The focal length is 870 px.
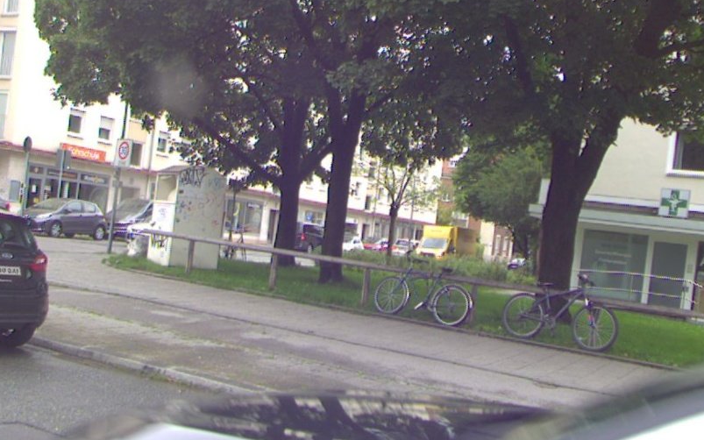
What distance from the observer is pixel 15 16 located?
3748 centimetres

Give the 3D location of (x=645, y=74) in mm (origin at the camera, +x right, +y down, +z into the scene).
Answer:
(4007, -1916, 12114)

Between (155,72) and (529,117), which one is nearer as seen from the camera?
(529,117)

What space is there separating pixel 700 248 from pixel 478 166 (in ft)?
86.0

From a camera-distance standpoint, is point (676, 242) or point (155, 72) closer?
point (155, 72)

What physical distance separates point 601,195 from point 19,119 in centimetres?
2456

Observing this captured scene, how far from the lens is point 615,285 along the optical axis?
27.3m

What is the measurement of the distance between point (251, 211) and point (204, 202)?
128 ft

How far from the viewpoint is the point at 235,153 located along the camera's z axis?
2322 centimetres

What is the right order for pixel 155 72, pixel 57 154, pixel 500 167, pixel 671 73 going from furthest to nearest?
pixel 500 167 > pixel 57 154 > pixel 155 72 > pixel 671 73

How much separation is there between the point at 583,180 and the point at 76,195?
34249 mm

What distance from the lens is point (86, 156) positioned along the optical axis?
133 ft

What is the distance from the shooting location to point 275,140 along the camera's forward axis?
2433 cm

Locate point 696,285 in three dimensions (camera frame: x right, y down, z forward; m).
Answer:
(10.21, 1.87, 26.31)

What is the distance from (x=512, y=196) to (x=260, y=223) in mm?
20833

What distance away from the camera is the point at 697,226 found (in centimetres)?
2561

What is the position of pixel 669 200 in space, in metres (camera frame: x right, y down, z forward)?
(9.36, -0.56, 26.22)

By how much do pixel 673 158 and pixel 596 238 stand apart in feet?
10.7

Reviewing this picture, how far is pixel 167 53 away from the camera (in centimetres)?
1685

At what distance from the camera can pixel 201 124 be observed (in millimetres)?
22573

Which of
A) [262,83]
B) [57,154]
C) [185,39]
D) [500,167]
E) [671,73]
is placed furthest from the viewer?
[500,167]

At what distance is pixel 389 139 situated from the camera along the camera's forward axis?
89.1 ft

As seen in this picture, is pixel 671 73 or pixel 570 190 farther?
pixel 570 190
